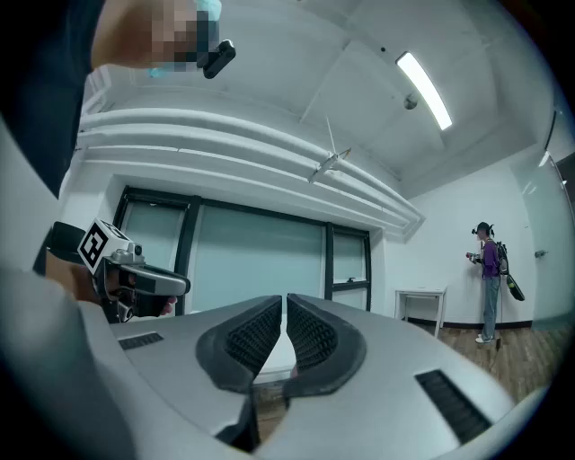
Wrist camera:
[INFO] the spot at pixel (400,291) depth from viewpoint: 6.1 feet.
[INFO] the spot at pixel (346,189) or the spot at pixel (409,212) farther away: The spot at pixel (409,212).
[INFO] the spot at pixel (302,111) ↔ the spot at pixel (409,212) distance: 8.3 feet.
